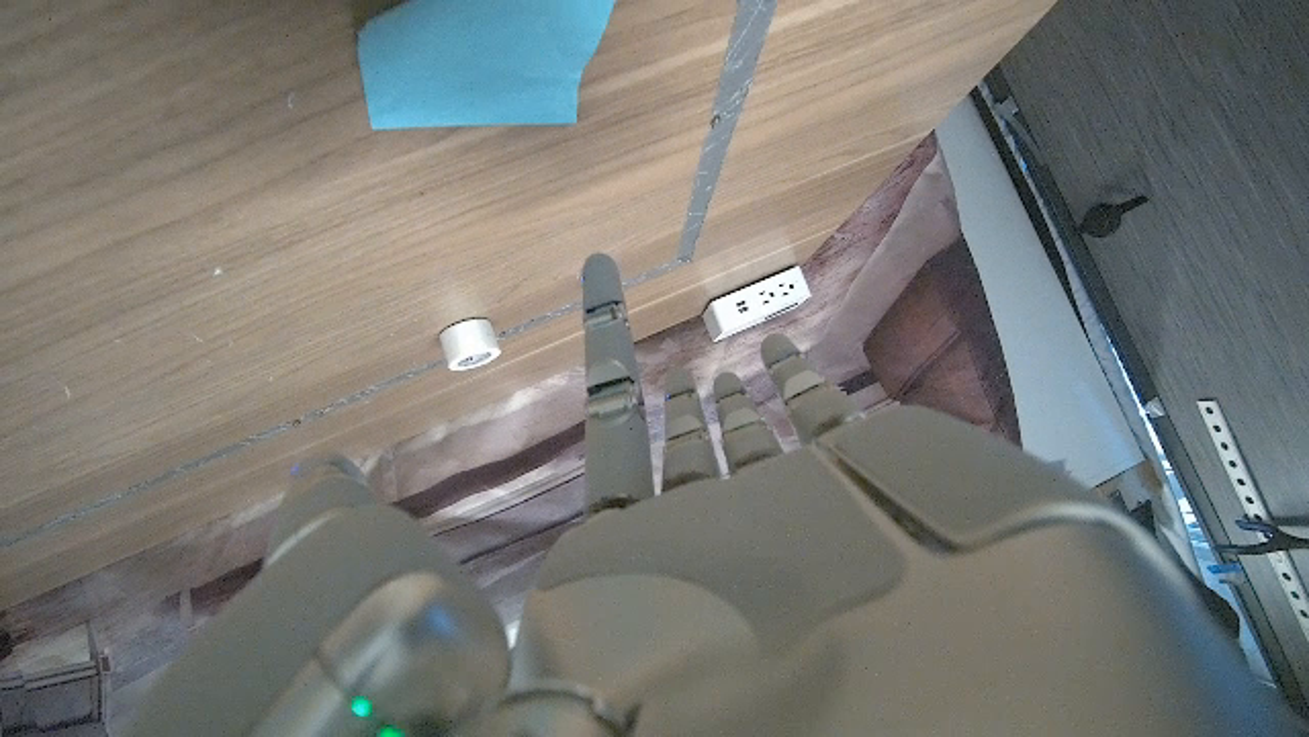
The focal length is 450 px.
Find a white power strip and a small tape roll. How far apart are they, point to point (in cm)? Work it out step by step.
White power strip: pixel (774, 295), depth ≈ 63.5 cm
Small tape roll: pixel (471, 347), depth ≈ 34.4 cm
Difference across the image ≈ 32.3 cm
Depth difference = 63.5 - 34.4 = 29.1 cm
Total distance = √(difference across the image² + depth difference²) = √(32.3² + 29.1²) = 43.5 cm
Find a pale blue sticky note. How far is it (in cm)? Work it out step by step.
Position in the image: (471, 62)
Edges: (360, 64), (585, 64)
Apparent span = 585 - 360 = 225 px
True span ≈ 7.1 cm
Depth = focal length × true span / apparent span = 450 × 7.1 / 225 = 14.2 cm
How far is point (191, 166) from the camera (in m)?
0.144
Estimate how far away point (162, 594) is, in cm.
63.0
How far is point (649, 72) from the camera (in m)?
0.185
